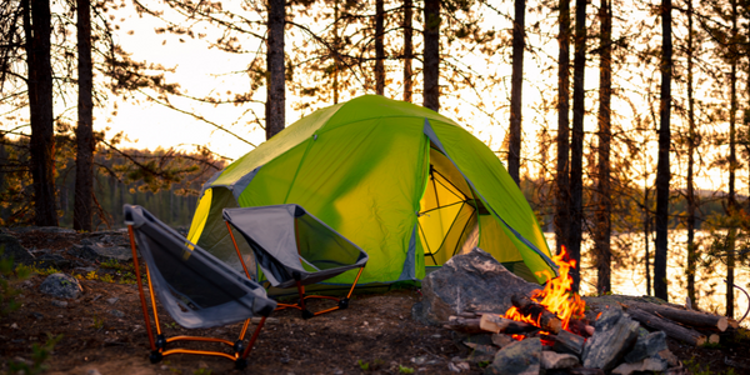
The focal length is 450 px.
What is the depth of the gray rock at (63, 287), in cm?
395.7
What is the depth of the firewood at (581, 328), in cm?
332.4
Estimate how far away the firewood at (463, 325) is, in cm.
330.9
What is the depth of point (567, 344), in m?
3.064
